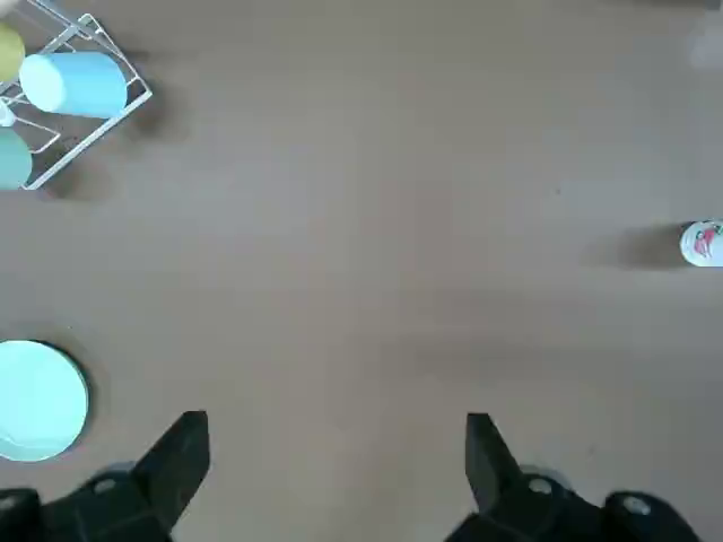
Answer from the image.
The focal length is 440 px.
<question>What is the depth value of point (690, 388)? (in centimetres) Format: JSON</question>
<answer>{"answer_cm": 66.2}</answer>
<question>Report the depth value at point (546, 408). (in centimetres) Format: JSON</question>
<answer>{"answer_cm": 66.4}</answer>
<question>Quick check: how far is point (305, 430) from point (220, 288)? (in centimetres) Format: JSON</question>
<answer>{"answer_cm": 25.1}</answer>
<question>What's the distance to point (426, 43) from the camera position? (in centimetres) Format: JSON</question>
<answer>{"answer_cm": 61.8}</answer>
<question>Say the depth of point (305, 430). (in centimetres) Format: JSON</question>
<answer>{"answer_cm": 66.8}</answer>
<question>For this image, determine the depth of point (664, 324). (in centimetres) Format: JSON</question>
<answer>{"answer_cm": 65.3}</answer>
